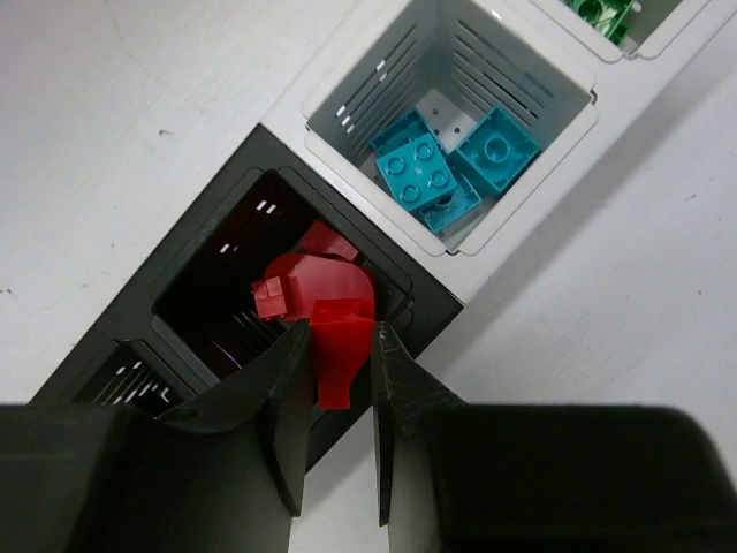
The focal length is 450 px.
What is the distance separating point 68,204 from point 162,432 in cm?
35.5

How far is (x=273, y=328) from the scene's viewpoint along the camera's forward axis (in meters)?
0.267

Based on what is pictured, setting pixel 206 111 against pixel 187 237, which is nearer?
pixel 187 237

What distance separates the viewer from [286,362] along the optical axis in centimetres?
10.5

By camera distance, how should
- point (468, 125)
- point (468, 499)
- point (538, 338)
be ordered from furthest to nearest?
point (538, 338)
point (468, 125)
point (468, 499)

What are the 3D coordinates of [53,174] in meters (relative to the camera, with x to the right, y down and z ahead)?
(-0.226, -0.078, 0.330)

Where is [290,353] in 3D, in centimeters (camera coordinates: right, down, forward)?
(-1.7, 1.8, 11.2)

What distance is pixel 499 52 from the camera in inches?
7.04

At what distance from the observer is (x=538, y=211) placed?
16.1 centimetres

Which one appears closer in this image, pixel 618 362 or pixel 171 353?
pixel 171 353

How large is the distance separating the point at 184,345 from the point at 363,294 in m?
0.093

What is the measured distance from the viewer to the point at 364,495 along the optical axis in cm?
30.6

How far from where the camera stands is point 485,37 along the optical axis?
0.177 metres

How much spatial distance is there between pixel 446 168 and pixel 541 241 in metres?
0.099

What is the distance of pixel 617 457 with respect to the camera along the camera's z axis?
0.104 ft

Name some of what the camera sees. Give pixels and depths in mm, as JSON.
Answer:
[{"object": "red lego", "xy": [341, 360], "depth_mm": 143}, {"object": "black bin", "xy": [202, 225], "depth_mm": 180}]

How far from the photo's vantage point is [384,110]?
0.231 metres

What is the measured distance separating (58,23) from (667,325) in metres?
0.467
